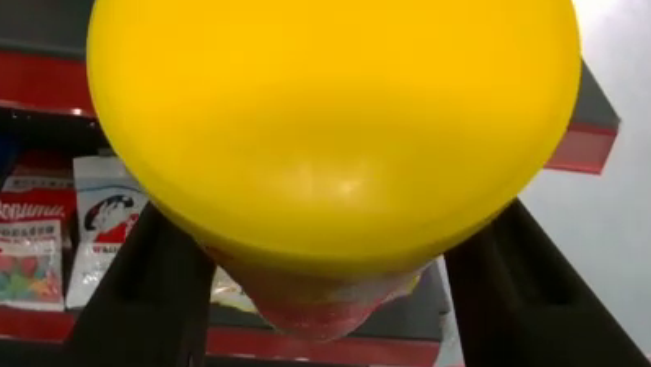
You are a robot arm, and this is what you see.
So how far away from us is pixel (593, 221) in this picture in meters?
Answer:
1.75 metres
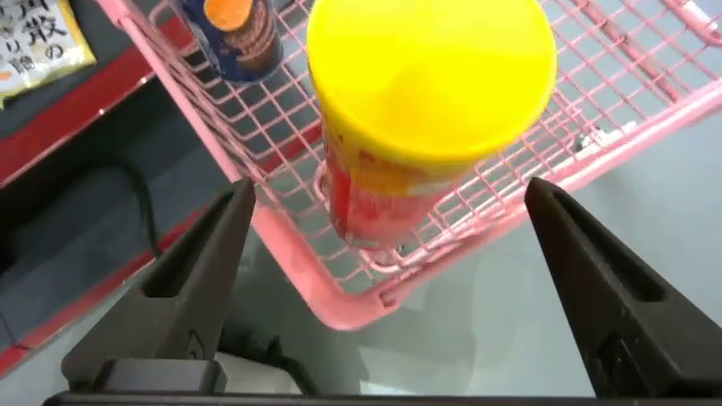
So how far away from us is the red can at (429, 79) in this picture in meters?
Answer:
0.11 metres
